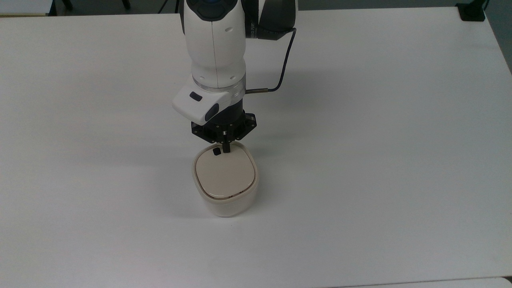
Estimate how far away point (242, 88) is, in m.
0.582
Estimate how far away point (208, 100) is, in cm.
55.5
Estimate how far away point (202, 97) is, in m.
0.558
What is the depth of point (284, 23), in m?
0.556
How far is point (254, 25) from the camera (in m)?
0.555
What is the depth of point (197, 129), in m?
0.680
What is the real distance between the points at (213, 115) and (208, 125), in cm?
10.5
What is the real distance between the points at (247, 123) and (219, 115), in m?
0.093
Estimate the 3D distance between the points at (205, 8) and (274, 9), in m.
0.128
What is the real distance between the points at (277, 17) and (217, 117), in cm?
19.3
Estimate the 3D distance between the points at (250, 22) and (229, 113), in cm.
15.4
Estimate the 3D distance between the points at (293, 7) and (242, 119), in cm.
22.3
